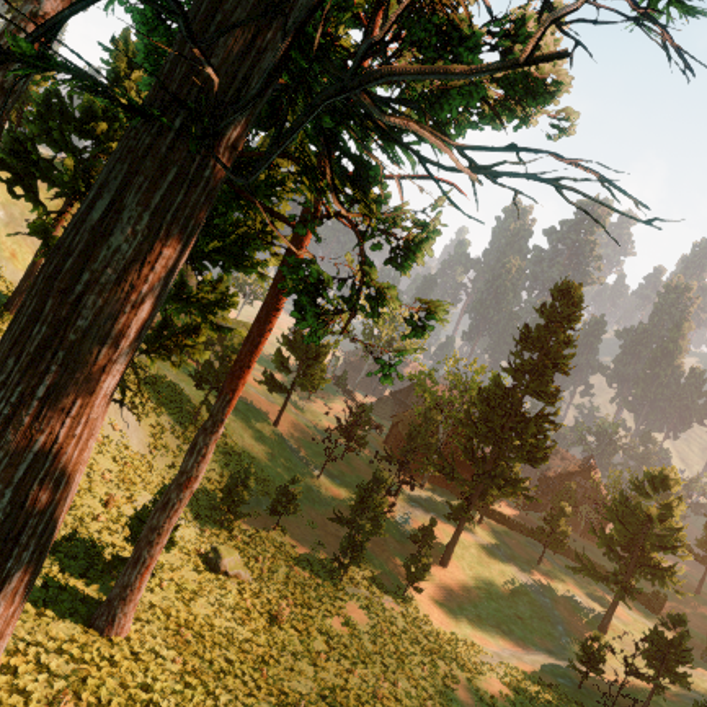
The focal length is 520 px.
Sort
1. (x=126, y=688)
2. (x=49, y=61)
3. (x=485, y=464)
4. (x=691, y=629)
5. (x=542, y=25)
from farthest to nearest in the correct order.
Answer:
1. (x=691, y=629)
2. (x=485, y=464)
3. (x=126, y=688)
4. (x=49, y=61)
5. (x=542, y=25)

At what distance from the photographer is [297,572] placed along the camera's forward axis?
29.1 metres

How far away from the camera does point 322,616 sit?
25560 mm

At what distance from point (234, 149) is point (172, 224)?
1266mm

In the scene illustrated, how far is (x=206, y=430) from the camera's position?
50.0 feet

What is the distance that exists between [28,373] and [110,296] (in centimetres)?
118

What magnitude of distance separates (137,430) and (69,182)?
13.8 m

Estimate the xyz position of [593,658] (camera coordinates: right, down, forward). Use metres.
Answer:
(14.65, 18.29, 34.52)

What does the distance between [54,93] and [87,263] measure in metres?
25.8

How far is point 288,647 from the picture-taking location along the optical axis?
70.6 feet

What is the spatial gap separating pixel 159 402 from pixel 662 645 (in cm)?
3459

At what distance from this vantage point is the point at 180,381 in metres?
39.8

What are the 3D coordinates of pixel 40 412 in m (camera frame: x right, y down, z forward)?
(-3.47, 0.61, 5.90)

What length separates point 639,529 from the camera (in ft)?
146

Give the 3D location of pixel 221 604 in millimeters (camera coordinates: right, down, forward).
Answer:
(-4926, 9188, 20828)

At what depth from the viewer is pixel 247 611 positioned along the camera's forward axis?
21697 mm

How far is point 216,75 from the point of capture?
4.06m

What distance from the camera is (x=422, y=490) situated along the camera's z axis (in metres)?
55.4

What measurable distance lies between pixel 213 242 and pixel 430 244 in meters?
9.22

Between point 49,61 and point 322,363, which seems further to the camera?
point 322,363

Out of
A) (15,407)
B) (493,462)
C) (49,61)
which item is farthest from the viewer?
(493,462)

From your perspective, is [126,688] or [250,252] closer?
[126,688]
